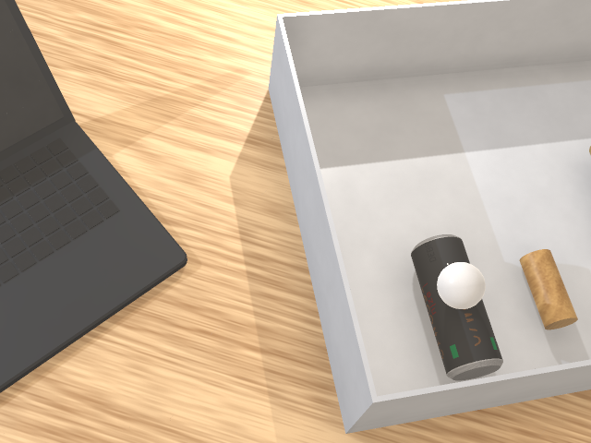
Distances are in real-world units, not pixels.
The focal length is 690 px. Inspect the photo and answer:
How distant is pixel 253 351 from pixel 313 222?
136mm

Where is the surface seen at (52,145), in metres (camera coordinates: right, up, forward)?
(-0.258, 0.081, 0.730)

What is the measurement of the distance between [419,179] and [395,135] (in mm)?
62

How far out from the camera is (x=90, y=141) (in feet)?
2.423

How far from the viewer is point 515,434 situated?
0.654 metres

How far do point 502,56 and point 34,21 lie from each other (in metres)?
0.563

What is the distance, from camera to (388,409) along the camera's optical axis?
1.863 ft

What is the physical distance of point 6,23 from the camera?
66.9 centimetres

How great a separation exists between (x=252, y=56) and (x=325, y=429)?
44.3 centimetres

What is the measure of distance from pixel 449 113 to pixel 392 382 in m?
0.334

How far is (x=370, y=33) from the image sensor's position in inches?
29.79

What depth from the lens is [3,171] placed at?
27.93 inches

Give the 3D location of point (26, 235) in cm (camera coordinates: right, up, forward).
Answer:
(-26.5, -1.4, 67.9)

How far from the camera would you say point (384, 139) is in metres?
0.793

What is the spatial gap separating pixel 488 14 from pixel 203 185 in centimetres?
36.6

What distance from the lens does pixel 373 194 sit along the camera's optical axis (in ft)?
2.485

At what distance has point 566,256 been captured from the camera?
74.8cm

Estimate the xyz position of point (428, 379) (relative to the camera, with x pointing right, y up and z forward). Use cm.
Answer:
(12.8, -15.2, 66.6)
